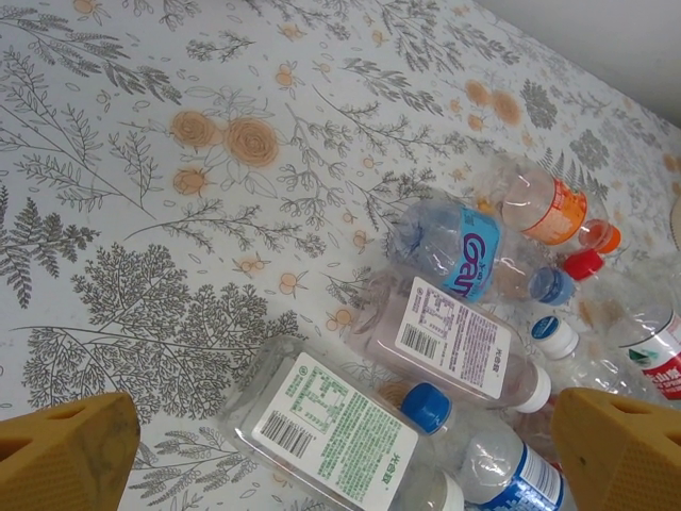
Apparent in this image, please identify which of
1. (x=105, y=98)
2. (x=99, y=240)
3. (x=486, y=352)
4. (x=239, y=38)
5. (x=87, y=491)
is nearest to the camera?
(x=87, y=491)

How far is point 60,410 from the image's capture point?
0.271ft

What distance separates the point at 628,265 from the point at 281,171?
0.42 metres

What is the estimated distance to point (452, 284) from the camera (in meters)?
0.30

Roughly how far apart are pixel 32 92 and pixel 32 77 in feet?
0.03

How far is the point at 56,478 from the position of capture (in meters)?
0.07

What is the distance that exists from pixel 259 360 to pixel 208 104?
0.593 ft

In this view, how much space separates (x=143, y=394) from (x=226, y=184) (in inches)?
5.56

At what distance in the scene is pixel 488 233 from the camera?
312mm

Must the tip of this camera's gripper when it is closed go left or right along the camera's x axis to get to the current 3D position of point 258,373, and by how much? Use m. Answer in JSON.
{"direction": "left", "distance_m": 0.046}

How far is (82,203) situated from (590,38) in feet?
2.10

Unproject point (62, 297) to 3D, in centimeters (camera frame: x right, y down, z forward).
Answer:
(-15.1, 2.3, 22.9)

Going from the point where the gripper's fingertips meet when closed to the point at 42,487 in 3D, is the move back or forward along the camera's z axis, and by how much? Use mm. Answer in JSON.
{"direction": "back", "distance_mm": 27}

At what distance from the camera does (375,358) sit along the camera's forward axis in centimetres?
28.4

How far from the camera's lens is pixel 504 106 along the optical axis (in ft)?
1.47

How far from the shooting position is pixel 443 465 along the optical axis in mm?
272

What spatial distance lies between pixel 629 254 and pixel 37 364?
568 millimetres

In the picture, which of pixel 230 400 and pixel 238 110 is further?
pixel 238 110

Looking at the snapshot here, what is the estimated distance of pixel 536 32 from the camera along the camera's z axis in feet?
1.83

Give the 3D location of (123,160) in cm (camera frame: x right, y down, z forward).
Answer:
(-13.3, -6.0, 26.1)

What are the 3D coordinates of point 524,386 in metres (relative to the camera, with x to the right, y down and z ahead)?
(0.140, 0.098, 0.309)

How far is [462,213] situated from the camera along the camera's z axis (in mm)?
304

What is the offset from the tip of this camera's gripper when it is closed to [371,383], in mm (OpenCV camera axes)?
(24, 56, 204)

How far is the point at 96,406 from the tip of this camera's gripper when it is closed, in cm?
5.1

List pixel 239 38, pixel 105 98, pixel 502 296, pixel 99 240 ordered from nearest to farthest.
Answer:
pixel 99 240 < pixel 105 98 < pixel 239 38 < pixel 502 296

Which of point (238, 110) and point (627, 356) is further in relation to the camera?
point (627, 356)

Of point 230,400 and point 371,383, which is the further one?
point 371,383
